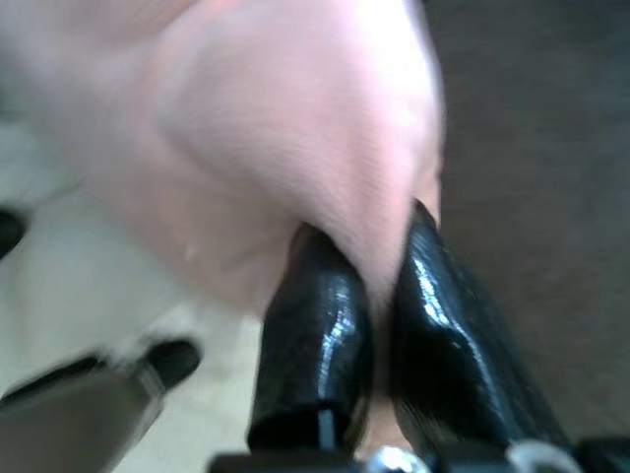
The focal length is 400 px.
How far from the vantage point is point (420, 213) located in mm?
65

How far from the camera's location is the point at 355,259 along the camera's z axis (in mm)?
60

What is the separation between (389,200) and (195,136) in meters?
0.04

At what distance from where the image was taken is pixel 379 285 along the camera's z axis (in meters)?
0.06

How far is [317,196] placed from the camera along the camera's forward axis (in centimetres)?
6.2

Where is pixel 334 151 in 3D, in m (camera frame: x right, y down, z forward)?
(0.003, -0.012, 0.063)

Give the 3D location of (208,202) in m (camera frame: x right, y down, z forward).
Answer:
(-0.026, -0.006, 0.096)

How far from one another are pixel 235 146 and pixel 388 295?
0.04m

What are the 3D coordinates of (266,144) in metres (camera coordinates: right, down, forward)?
(-0.008, -0.014, 0.066)

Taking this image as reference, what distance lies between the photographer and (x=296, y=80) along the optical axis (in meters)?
0.07

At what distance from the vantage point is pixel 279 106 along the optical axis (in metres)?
0.07

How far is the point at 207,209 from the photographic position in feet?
0.33

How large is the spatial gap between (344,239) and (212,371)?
65.7cm

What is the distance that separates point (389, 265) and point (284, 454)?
30 mm

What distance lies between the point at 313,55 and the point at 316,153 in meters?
0.02

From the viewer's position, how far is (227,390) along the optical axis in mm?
640

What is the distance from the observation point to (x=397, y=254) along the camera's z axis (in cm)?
6.1
